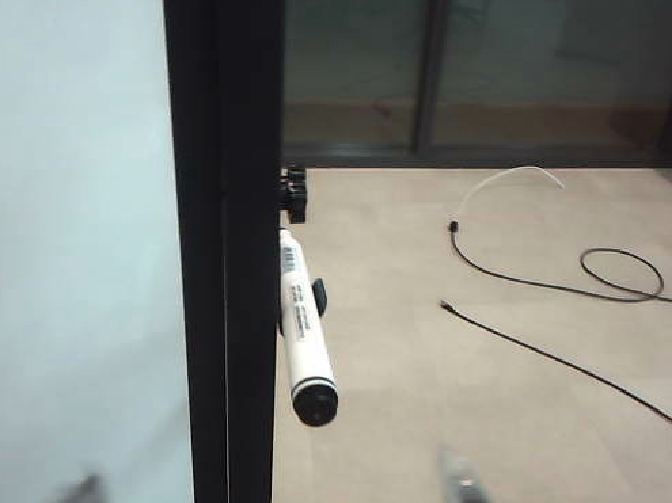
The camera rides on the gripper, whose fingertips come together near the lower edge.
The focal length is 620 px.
[request] Find: distance between gripper tips and the black clip seen at (x=293, y=191). No need to be exact. Use a full sentence.
[reply] The gap from the gripper tips to the black clip seen at (x=293, y=191) is around 136 millimetres.
[request] how far ahead of the gripper tips is the pen seen at (x=306, y=334) along its axis
No need to be exact. Use a full sentence.
[reply] In the gripper's forward direction, the gap from the tips to the pen seen at (x=306, y=334) measures 110 millimetres.
